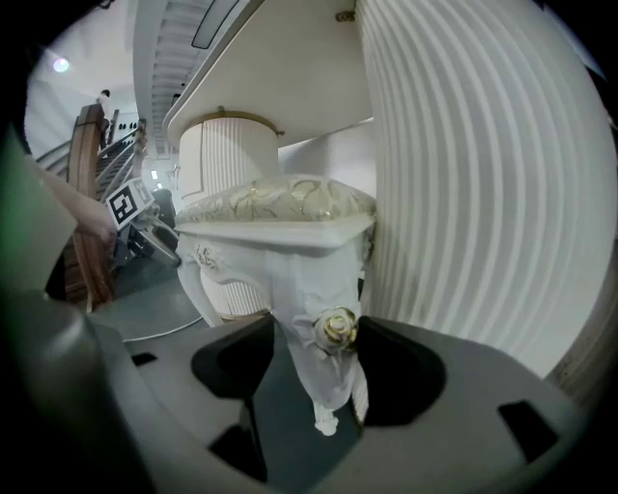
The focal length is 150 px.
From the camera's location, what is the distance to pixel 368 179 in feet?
1.542

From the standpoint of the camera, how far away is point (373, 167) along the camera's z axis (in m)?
0.446

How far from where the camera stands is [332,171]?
531mm
